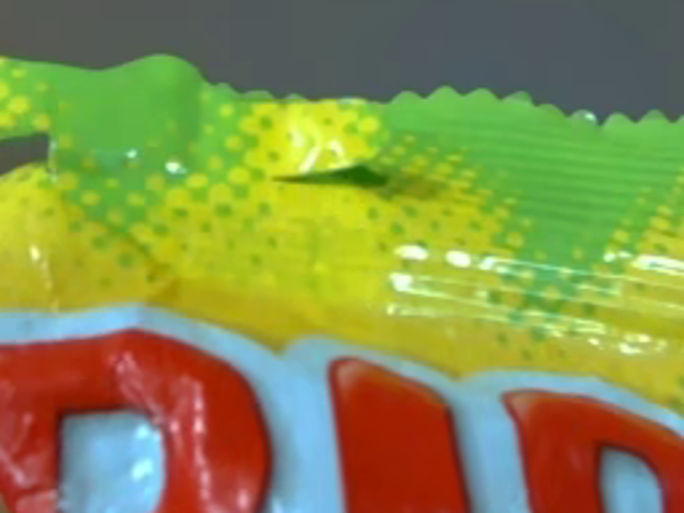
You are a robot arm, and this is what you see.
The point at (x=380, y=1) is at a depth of 0.153 meters.
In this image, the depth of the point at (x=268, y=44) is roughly 0.164 meters.
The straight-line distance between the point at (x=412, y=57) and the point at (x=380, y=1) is 0.013 meters.
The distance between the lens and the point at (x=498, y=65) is 0.158 meters.
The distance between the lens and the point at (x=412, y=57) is 0.160 meters.
